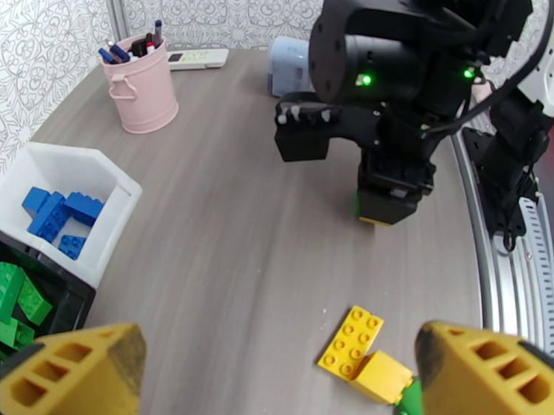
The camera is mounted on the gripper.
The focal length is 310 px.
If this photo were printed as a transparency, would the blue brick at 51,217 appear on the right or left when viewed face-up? left
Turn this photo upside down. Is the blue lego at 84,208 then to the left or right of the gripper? right
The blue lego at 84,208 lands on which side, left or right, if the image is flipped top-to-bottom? left
